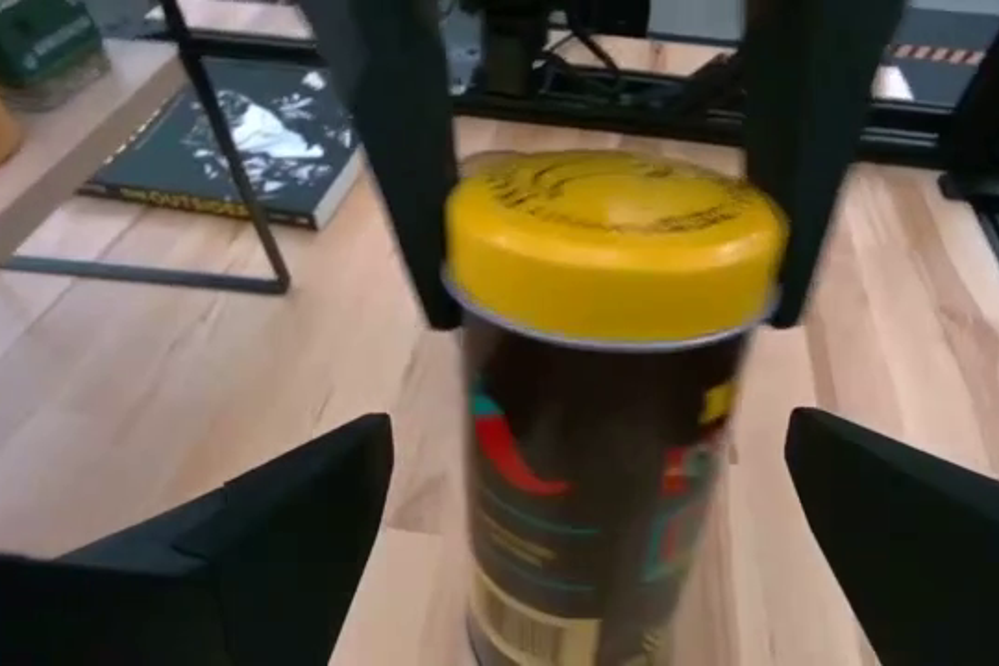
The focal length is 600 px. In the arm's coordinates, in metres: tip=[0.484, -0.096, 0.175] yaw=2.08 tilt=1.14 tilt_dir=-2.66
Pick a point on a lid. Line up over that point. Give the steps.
Lid: at (615, 246)
Going straight down, the gripper lands at: (595, 444)
Error right in the picture ≈ -0.004 m
Error up in the picture ≈ -0.007 m (measured in the arm's xy plane; from this camera angle, the point appears above the landing spot)
Picture right, in the arm's axes = (cos(yaw), sin(yaw)) = (cos(2.08), sin(2.08)) = (-0.487, 0.873)
Picture up, in the arm's axes = (-sin(yaw), cos(yaw)) = (-0.873, -0.487)
Move = error right × picture right + error up × picture up = -0.004 × (-0.487, 0.873) + (-0.007) × (-0.873, -0.487) = (0.008, 0.000) m
Goal = tip + move = (0.484, -0.096) + (0.008, 0.000) = (0.492, -0.096) m
Length of the move = √(0.008² + 0.000²) = 0.008 m
Lined up before moving (within 0.02 m)? 0.008 < 0.02, so yes
